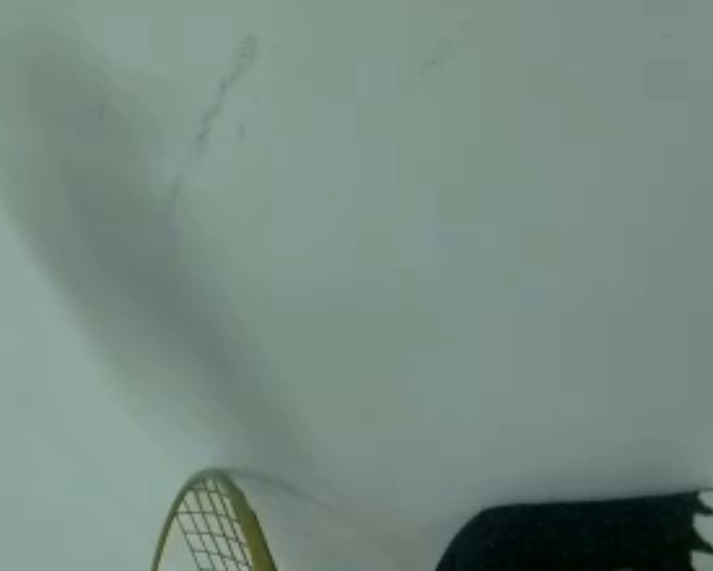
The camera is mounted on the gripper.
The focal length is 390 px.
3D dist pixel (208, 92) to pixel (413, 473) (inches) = 10.3
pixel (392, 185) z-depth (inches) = 7.5
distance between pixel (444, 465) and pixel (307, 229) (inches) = 6.5
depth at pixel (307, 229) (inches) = 8.5
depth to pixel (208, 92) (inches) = 8.0
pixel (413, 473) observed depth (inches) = 9.9
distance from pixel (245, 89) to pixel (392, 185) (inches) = 3.4
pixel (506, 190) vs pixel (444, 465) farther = pixel (444, 465)
